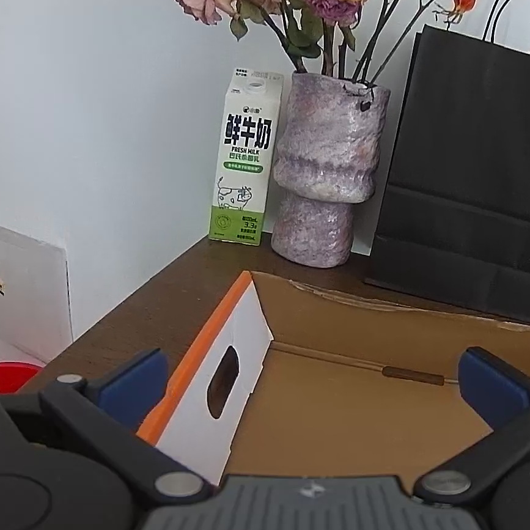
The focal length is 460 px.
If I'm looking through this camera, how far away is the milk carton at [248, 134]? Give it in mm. About 579 mm.
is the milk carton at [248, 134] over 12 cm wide nope
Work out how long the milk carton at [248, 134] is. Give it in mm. 232 mm or so.
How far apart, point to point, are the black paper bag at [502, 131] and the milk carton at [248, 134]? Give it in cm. ~32.0 cm
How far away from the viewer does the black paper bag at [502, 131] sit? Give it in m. It's 0.506 m away.
